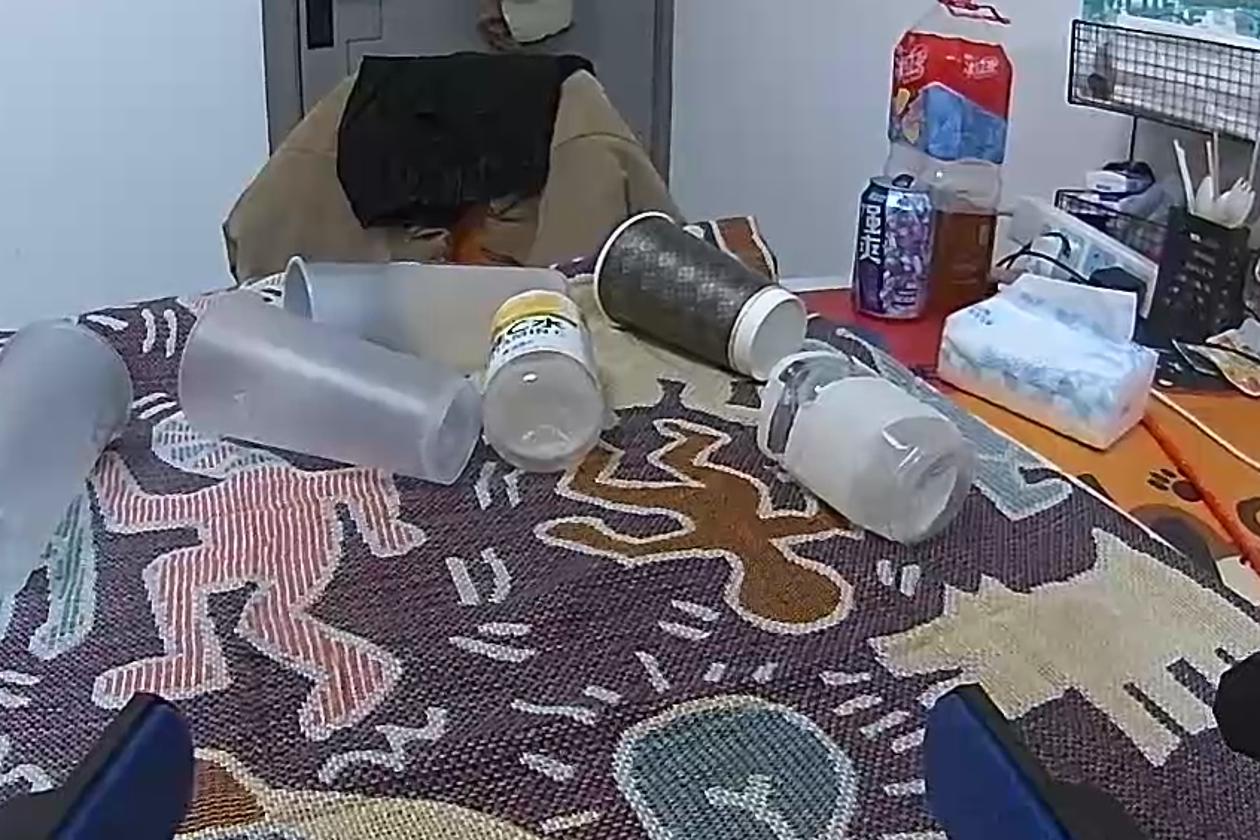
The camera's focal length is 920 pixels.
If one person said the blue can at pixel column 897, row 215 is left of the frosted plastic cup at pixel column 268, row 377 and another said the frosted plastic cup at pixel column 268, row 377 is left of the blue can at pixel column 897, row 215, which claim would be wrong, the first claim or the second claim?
the first claim

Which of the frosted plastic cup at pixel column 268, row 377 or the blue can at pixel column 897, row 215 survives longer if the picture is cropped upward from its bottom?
the blue can

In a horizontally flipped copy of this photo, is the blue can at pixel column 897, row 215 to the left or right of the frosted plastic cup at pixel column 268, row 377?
left

